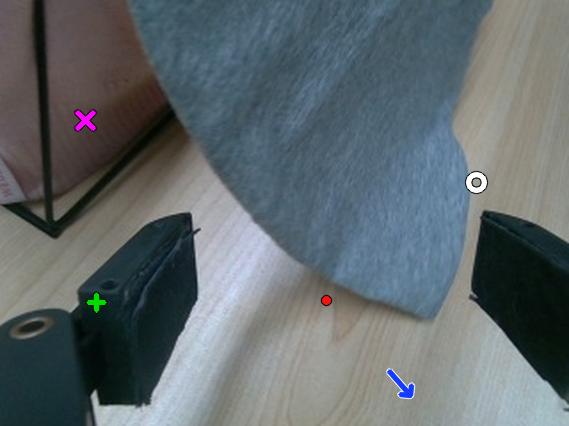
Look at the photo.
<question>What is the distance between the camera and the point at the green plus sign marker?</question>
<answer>6.4 cm</answer>
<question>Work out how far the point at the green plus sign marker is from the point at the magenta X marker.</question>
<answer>14.2 cm</answer>
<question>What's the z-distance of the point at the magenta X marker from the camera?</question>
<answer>17.9 cm</answer>
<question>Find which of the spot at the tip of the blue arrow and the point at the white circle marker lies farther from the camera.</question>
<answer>the point at the white circle marker</answer>
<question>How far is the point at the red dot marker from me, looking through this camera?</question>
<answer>18.3 cm</answer>
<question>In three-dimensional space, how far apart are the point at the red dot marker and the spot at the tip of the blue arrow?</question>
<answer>5.4 cm</answer>
